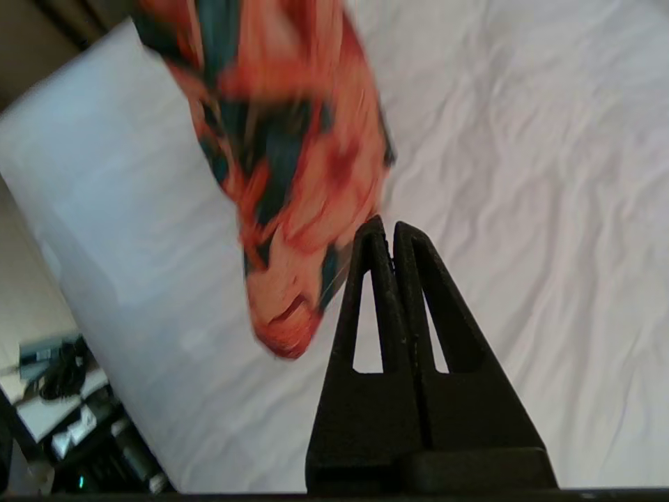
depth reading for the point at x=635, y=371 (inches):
21.4
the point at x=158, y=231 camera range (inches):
28.0
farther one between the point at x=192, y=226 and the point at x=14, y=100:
point at x=14, y=100
